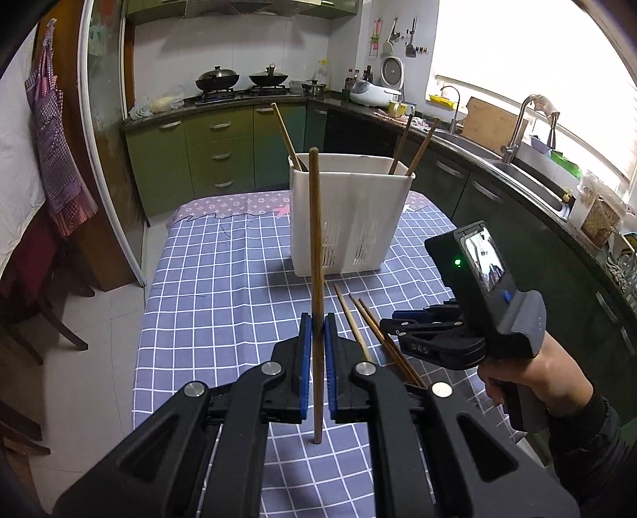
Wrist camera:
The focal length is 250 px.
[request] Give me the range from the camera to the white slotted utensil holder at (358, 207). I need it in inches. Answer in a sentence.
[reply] The estimated depth of the white slotted utensil holder at (358, 207) from the camera is 10.9 inches.
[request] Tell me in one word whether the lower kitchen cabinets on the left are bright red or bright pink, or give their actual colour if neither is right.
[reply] Green
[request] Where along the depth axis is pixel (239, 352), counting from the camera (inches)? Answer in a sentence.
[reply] The distance between the lens and pixel (239, 352) is 10.1 inches.
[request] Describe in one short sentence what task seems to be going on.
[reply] The gripper seems to be picking up chopsticks from the table and putting them in the white container.
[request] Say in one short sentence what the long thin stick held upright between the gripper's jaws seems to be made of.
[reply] The stick seems to be made of wood.
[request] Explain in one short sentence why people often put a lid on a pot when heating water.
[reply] A lid keeps heat and steam in, so the water heats up faster.
